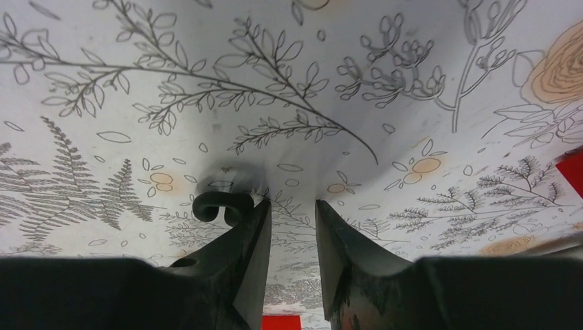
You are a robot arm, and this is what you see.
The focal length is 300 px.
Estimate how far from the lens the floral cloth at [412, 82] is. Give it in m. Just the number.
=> 0.097
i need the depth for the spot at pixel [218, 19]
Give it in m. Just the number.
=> 0.076
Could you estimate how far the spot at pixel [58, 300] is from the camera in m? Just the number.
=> 0.031
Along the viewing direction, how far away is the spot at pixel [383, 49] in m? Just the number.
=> 0.087
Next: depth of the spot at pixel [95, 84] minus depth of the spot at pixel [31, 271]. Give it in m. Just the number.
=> 0.054
